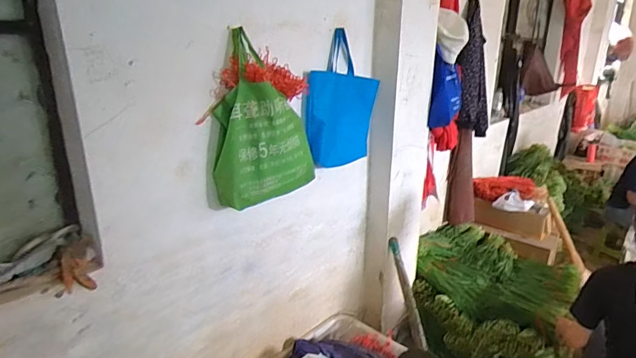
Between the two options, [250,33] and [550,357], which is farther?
[550,357]

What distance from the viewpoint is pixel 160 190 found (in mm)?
983

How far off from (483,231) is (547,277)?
0.41 meters

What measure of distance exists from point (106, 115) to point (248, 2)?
44.3cm

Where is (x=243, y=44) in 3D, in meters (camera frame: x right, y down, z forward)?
(-0.178, -0.323, 1.001)

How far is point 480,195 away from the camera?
233.7 centimetres

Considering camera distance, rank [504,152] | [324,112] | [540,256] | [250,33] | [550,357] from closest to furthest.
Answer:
[250,33] → [324,112] → [550,357] → [540,256] → [504,152]

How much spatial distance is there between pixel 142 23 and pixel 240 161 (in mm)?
374

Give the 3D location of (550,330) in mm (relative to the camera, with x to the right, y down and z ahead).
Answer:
(935, 606, 1626)

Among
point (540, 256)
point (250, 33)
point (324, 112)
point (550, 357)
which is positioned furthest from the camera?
point (540, 256)

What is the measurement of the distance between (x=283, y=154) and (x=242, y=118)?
0.478ft

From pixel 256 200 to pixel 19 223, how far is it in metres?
0.51

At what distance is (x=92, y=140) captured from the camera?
31.85 inches

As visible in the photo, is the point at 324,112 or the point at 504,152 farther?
the point at 504,152

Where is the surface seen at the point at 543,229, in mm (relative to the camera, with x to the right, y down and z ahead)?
(1267, 283, 2257)

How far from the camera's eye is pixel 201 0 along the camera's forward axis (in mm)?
943

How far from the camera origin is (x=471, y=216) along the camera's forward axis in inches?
88.31

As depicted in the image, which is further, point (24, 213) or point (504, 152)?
point (504, 152)

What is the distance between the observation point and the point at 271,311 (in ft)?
4.58

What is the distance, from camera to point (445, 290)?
1.84m

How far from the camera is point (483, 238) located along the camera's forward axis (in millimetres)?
2220

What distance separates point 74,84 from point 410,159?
122.8 centimetres

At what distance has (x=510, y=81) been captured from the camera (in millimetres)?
2546
